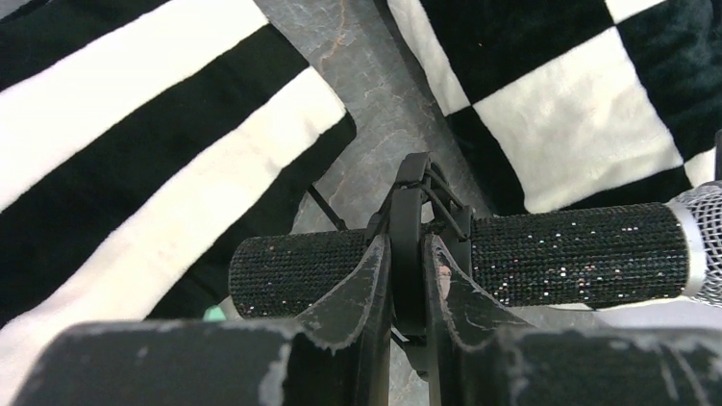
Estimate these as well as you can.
Input: Sideways, where's the striped cloth near (177, 125) compared to the fingertips? Use a full sentence.
Output: Taken left-right from the claw, the striped cloth near (177, 125) is located 18.0 centimetres left.
Input: Which way is the glitter-black microphone near (714, 247) from the fingertips, left or right, and how far? Use a full sentence.
Output: The side offset from the fingertips to the glitter-black microphone near (714, 247) works out to 11.0 centimetres right.
Input: How far is the striped cloth near (177, 125) beyond where the jaws currently end, along the gripper axis? Use a full sentence.
Output: Moving straight along its axis, the tool tip reaches the level of the striped cloth near (177, 125) after 16.3 centimetres.
Input: Camera-to-glitter-black microphone near (714, 247) range? Use a full sentence.
Output: Relative to the camera, the glitter-black microphone near (714, 247) sits at a depth of 14.9 centimetres.
